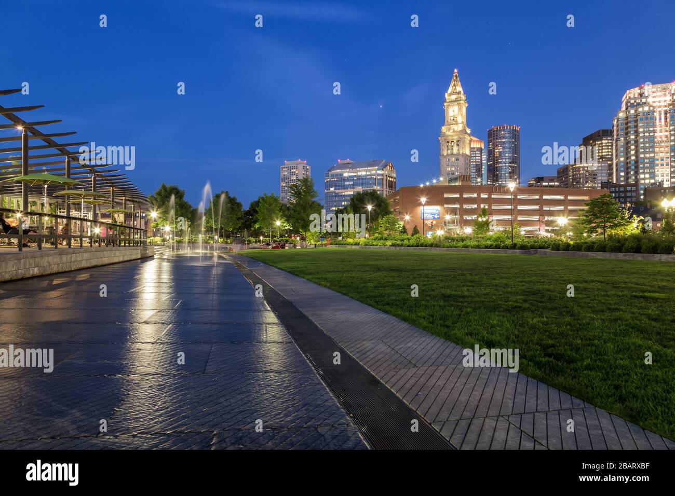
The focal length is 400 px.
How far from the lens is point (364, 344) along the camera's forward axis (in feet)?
19.2

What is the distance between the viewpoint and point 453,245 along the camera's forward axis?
1898 inches

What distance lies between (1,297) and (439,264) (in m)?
19.0

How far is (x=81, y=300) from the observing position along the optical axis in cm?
920

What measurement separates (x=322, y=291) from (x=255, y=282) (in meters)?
3.72

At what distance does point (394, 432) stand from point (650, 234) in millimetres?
30819

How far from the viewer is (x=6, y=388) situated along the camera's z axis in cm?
390

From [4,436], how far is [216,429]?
1.54 meters

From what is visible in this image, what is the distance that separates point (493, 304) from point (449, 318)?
208 cm

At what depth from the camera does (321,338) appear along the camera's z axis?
624 cm

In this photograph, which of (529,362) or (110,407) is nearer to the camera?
(110,407)

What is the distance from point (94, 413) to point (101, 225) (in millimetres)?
29202

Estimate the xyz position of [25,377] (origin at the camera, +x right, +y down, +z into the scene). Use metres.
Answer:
(-3.31, 1.37, 4.20)

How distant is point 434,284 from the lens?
1322cm

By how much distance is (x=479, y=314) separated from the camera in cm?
785

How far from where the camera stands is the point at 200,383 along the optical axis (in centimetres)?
414

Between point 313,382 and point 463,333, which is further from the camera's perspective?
point 463,333

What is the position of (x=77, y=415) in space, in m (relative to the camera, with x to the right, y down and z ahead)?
(-2.17, 1.40, 3.30)

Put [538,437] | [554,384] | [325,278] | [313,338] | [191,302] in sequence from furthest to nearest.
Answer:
[325,278]
[191,302]
[313,338]
[554,384]
[538,437]

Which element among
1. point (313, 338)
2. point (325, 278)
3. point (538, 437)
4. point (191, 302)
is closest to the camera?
point (538, 437)

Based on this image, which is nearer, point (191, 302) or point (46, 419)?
point (46, 419)

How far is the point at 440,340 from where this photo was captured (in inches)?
236

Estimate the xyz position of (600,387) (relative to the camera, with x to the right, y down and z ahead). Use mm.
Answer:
(2639, 1404, 3973)
